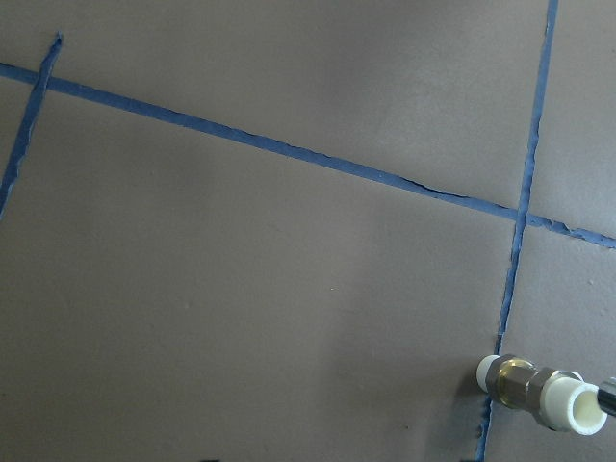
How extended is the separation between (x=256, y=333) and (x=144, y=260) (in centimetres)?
9.9

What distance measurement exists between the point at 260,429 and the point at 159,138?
0.764 ft

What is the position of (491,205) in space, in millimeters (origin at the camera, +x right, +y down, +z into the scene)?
(160, -25, 393)

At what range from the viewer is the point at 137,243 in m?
0.33

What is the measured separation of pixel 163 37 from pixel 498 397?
0.38 meters

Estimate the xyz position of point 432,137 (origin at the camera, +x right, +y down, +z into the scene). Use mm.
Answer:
(107, -83, 386)

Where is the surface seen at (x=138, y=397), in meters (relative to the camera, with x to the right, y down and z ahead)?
(-0.122, 0.117, 0.321)

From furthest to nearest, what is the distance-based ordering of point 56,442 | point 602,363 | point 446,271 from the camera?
point 602,363 → point 446,271 → point 56,442

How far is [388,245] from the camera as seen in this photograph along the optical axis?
370 millimetres

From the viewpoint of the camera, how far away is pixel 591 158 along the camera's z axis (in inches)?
16.49

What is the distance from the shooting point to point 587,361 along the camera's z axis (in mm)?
400

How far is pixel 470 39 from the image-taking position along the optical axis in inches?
15.82

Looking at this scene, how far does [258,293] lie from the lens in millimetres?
345

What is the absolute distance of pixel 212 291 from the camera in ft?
1.11

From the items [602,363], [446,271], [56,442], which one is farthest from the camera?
[602,363]

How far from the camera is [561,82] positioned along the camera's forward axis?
419 mm

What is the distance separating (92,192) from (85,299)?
7.7 centimetres

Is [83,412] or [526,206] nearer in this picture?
[83,412]

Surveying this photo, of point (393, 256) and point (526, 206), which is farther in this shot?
point (526, 206)

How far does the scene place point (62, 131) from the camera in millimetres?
325

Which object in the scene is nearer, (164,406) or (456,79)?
(164,406)

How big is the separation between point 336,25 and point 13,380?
0.36m

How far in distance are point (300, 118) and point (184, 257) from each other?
0.14 metres
